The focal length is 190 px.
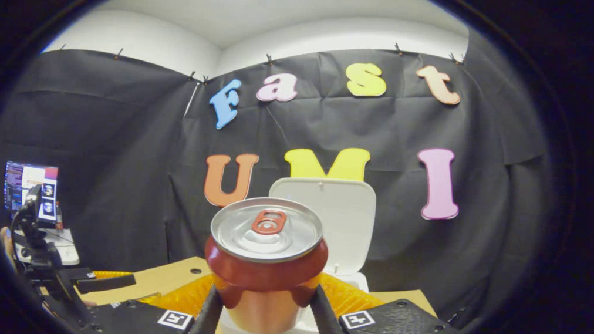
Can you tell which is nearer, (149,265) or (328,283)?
(328,283)

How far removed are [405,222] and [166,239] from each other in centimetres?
121.4

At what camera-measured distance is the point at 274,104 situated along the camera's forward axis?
0.910 metres

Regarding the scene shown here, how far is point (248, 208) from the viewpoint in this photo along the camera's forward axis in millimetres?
100

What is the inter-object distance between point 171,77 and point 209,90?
32.5 centimetres

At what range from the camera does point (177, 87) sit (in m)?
1.004

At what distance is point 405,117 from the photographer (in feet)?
2.204

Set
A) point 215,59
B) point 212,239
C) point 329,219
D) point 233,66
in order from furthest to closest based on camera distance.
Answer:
point 215,59
point 233,66
point 329,219
point 212,239

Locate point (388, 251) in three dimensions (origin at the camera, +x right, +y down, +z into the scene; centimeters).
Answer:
(35.5, 33.4, 56.2)

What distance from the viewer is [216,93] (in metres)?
1.063

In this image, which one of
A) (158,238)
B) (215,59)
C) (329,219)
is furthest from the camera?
(215,59)

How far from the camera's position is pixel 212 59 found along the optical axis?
1.577 m

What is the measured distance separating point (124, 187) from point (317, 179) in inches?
38.54

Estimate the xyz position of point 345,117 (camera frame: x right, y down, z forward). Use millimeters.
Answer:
(214, -244, 767)

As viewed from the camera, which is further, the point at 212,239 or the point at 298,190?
the point at 298,190

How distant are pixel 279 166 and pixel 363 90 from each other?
1.850ft

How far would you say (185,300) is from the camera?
0.219 feet

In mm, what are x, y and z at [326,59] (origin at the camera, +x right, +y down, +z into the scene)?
(192, -689, 880)

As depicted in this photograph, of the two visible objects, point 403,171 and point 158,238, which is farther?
point 158,238

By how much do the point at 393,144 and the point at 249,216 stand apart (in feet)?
2.366

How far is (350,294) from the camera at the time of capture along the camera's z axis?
0.089 meters

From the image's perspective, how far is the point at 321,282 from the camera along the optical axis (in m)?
0.108

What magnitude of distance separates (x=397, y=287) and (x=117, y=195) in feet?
4.577
